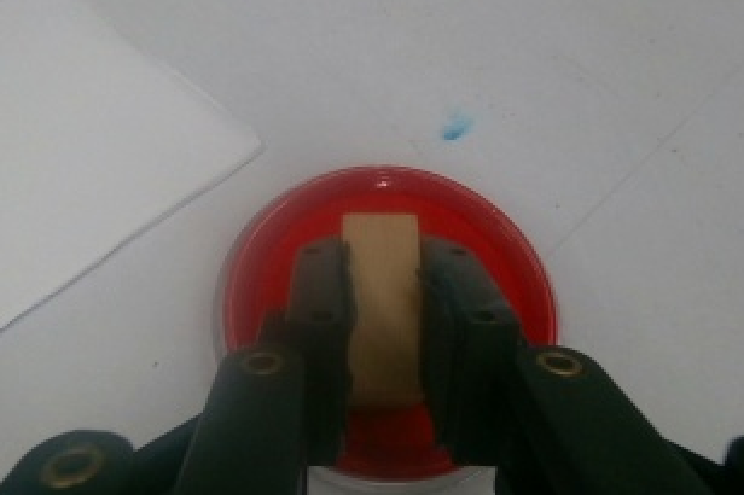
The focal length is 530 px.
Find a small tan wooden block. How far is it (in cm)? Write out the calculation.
Pixel: (378, 235)
Edges: (380, 217), (388, 407)
Size in pixels = sqrt((388 - 380)^2 + (407 - 217)^2) = 190 px
Actual size: about 3.6 cm
Distance from the camera = focal length * actual size / size in pixels = 530 * 3.6 / 190 = 10.0 cm
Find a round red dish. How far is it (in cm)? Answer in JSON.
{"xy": [392, 455], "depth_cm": 10.5}
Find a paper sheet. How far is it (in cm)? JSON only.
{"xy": [22, 141], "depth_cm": 15.3}
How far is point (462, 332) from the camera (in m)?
0.08
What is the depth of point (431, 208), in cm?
13.3
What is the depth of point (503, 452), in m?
0.08
